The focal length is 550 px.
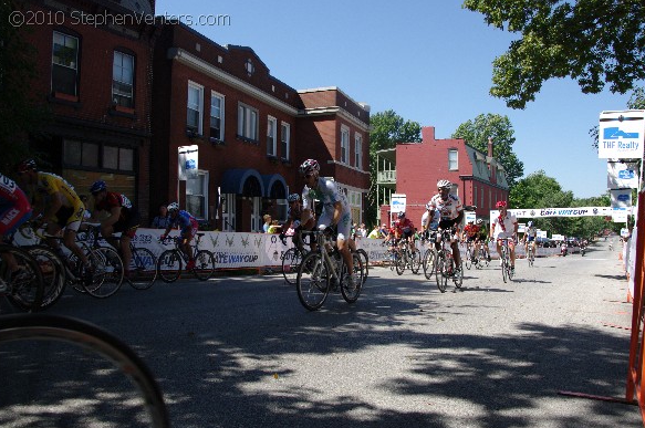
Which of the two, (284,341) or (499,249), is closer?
(284,341)

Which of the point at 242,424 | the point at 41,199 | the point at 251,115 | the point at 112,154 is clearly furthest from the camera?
the point at 251,115

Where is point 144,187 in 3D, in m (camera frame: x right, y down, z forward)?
(-6.35, -0.95, 19.58)

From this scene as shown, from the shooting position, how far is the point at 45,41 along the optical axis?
1628 cm

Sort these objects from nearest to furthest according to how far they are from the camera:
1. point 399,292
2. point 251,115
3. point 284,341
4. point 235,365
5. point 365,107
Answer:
point 235,365, point 284,341, point 399,292, point 251,115, point 365,107

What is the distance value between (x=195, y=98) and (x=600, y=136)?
15.3m

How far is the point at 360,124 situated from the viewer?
114 ft

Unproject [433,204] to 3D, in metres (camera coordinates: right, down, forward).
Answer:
(2.21, -0.20, 10.91)

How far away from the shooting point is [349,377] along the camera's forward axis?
4303 millimetres

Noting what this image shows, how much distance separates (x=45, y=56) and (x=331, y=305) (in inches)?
511

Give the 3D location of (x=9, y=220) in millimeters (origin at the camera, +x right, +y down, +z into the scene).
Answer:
(-3737, 79, 6570)

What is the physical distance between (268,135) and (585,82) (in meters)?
15.9

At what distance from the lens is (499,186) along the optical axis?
228 feet

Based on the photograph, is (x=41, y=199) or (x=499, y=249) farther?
(x=499, y=249)

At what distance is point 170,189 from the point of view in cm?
2054

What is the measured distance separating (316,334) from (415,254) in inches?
466

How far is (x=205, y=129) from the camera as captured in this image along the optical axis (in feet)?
74.2

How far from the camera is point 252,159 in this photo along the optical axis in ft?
85.0

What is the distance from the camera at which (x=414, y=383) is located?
4.20m

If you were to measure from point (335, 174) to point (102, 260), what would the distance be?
2259cm

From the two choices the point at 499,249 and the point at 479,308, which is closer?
the point at 479,308

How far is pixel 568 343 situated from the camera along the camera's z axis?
579 cm

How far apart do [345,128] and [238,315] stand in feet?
86.0
